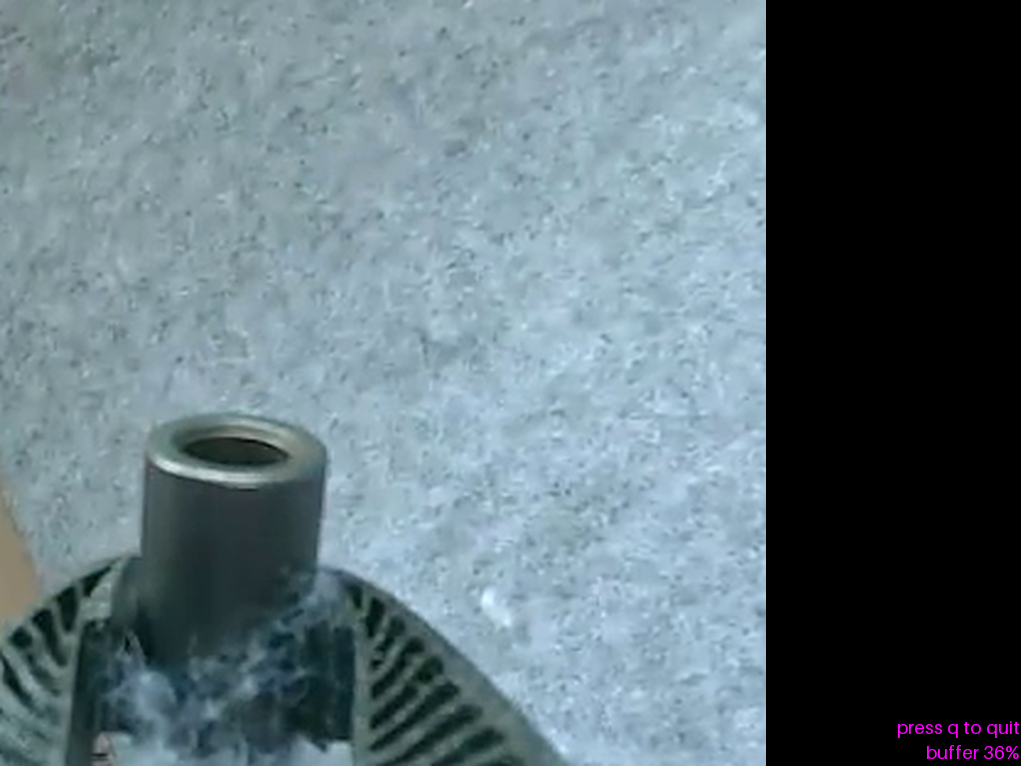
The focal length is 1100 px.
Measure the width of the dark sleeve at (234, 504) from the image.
0.018m, roughly.
